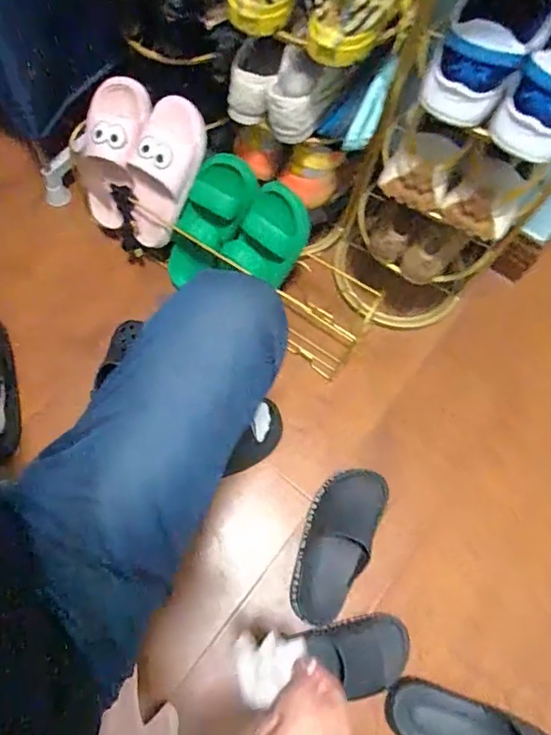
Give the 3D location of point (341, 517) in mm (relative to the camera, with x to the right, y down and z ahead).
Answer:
(105, 246, 857)

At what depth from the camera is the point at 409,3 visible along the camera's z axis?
625 millimetres

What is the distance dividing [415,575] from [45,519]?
67.2 cm

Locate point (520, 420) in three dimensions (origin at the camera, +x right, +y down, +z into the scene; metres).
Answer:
(0.423, 0.093, 0.948)

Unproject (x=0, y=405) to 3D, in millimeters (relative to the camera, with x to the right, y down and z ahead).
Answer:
(-461, 63, 817)

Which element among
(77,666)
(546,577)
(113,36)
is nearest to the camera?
(77,666)

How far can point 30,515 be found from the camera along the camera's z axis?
0.423 metres

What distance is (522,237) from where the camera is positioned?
92.8cm

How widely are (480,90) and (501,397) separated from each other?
0.558 metres

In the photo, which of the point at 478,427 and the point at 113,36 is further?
the point at 478,427

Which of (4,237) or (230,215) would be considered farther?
(4,237)

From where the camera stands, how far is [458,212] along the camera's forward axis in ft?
2.328

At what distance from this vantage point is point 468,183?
69.6cm

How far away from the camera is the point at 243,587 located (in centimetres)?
84.3

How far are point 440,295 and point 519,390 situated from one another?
0.217 meters

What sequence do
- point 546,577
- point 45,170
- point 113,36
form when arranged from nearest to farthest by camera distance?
point 113,36 → point 546,577 → point 45,170

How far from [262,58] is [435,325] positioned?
1.792 feet

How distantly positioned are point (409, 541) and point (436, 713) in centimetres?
24.4

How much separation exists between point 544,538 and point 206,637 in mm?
569

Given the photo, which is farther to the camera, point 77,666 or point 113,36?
point 113,36

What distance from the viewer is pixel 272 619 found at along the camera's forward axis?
2.675ft

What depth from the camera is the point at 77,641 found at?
41.7cm

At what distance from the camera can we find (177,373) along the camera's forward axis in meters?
0.458
